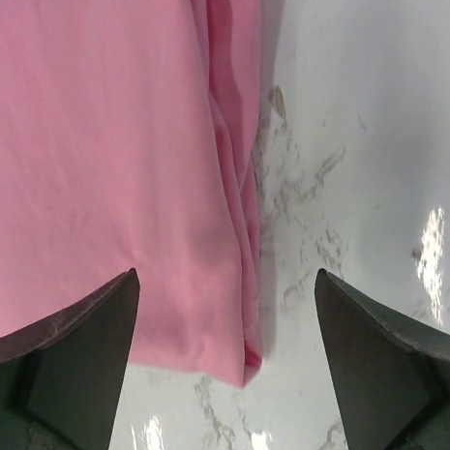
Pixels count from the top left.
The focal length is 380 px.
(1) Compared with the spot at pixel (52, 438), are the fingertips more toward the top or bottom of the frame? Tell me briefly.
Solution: The fingertips are nearer the top of the frame than the spot at pixel (52, 438).
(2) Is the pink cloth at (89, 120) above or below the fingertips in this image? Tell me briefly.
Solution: In the image, the pink cloth at (89, 120) is above the fingertips.
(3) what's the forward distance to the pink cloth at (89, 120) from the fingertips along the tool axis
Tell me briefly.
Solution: Around 8.9 centimeters to go.
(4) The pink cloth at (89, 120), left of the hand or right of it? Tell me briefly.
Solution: Confirmed: left.
